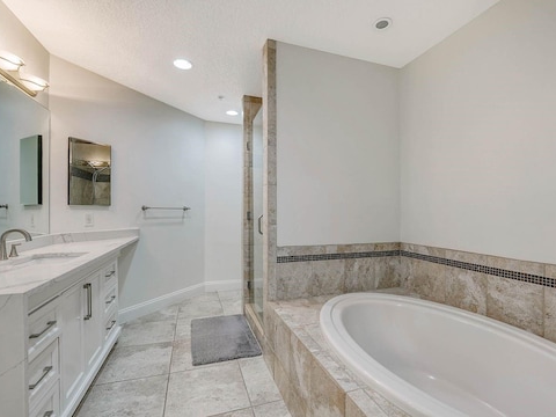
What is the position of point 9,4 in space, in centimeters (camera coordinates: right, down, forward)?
(-167, -128, 166)

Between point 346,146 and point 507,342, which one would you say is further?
point 346,146

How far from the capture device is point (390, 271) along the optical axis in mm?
2099

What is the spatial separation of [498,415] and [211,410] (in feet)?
4.74

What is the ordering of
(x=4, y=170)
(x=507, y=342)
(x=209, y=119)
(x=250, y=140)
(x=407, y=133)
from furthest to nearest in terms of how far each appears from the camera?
(x=209, y=119) → (x=250, y=140) → (x=407, y=133) → (x=4, y=170) → (x=507, y=342)

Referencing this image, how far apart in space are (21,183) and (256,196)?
1.68 meters

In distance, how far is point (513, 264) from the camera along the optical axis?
1371 mm

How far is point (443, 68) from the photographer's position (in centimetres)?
176

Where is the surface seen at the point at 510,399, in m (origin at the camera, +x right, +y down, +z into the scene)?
(1.08, 0.89, 1.18)

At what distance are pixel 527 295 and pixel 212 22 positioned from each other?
2.37 metres

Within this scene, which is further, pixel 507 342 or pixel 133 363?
pixel 133 363

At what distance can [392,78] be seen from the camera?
2118 millimetres

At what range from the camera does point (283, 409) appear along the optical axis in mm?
1463

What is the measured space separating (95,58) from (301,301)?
251cm

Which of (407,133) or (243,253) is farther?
(243,253)

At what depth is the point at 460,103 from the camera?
1.65 metres

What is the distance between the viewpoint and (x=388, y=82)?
2107 millimetres

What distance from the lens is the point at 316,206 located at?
6.28 feet

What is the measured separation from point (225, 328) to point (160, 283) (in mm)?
980

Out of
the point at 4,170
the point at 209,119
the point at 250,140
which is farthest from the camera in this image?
the point at 209,119

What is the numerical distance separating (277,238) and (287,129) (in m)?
0.78

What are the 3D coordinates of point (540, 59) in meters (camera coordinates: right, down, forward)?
(1.30, -0.74, 1.26)

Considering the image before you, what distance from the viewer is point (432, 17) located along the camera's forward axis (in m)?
1.55
